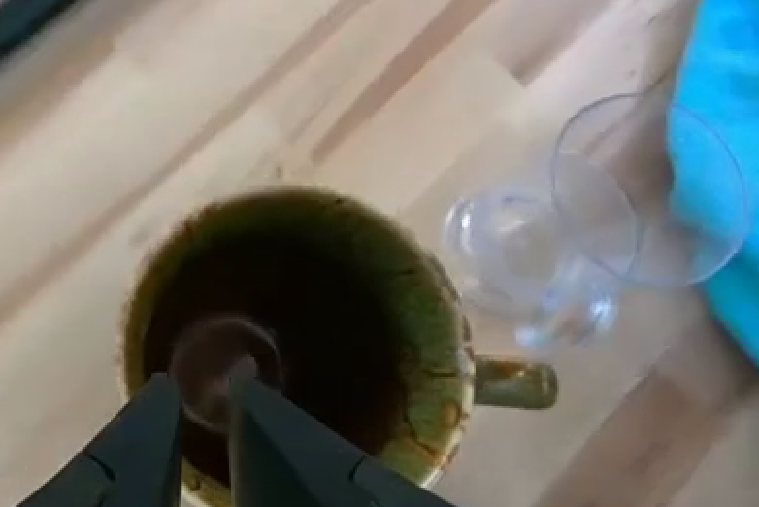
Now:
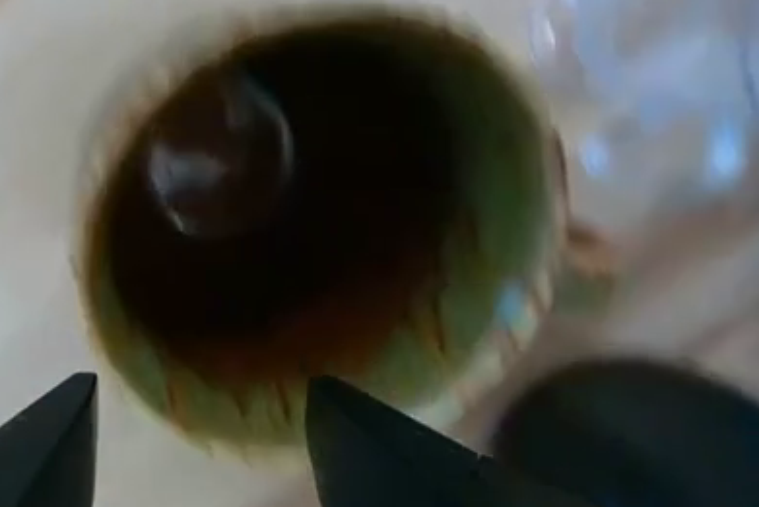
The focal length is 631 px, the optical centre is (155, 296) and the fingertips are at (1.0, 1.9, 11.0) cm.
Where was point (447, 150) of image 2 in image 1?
[382, 301]
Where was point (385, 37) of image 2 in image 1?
[299, 208]
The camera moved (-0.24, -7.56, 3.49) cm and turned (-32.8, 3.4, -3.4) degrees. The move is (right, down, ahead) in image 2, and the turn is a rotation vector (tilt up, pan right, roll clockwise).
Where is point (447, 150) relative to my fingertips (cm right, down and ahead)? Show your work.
In image 1: (382, 301)
Lens distortion: small
Without the rotation = (382, 301) rotated by (32.8, -3.4, 3.4) degrees = (386, -83)
Disparity in y = -83 - 150 = -233 px
Pixels from centre = -83 - 296 = -379 px
Depth = (focal length * move down - pixels from centre * move ahead) / disparity = (631 * (-7.56) - (-379) * 3.49) / (-233) = (-4770.36 - (-1322.71)) / (-233) = -3447.65 / (-233) = 14.8 cm
Right of the camera = (x - centre x) * depth / focal length = (447 - 155) * 14.8 / 631 = 6.8 cm
Down from the camera = (y - centre y) * depth / focal length = (150 - 296) * 14.8 / 631 = -3.4 cm
Offset = (right, down, depth) - fingertips = (6.8, -3.4, 14.8) - (1.0, 1.9, 11.0) = (5.8, -5.3, 3.8) cm
Is that point where the fingertips would close? no
